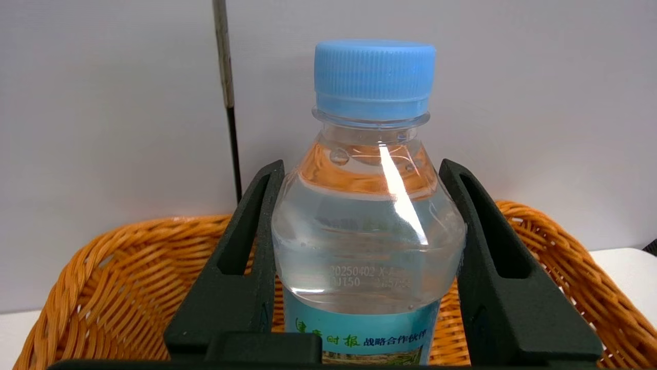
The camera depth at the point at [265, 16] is fourteen centimetres.
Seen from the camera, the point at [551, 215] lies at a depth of twenty-nine centimetres.
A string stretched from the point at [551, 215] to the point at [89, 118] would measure thirty-four centimetres.
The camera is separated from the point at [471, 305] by nine centimetres.
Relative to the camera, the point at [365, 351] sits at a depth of ten centimetres.
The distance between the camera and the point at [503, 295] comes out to eight centimetres.
